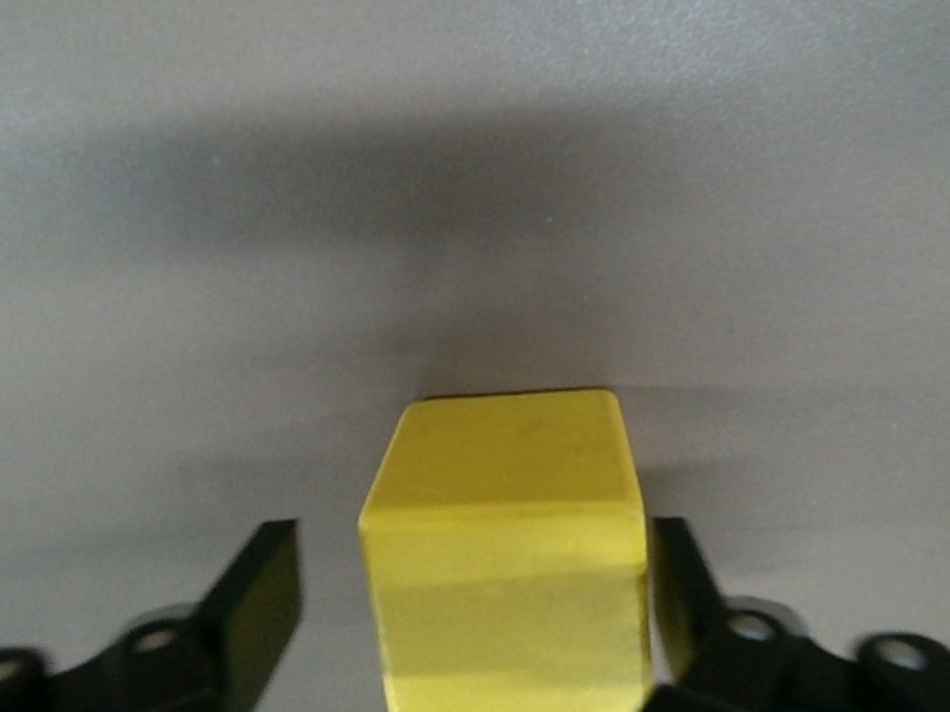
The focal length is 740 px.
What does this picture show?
A yellow block sits on a plain grey surface between the two dark fingers of a gripper, with soft shadows behind it.
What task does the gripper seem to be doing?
It seems to be grasping or releasing a yellow block on a grey surface.
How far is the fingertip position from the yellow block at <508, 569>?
0.030m
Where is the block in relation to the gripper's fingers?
Between the two fingers
